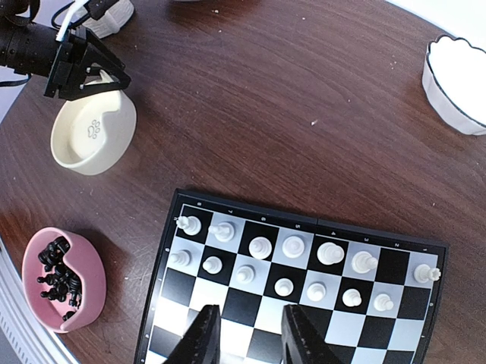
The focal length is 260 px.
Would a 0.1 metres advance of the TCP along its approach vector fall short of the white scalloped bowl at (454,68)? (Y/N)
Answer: Y
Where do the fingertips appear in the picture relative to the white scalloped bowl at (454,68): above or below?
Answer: below
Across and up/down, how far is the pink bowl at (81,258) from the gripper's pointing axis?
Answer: left: 0.177 metres, down: 0.080 metres
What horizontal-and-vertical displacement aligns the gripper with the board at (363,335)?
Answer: right: 0.102 metres, down: 0.115 metres
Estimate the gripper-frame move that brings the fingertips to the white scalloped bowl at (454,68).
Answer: right: 0.270 metres, up: 0.125 metres, forward: 0.216 metres
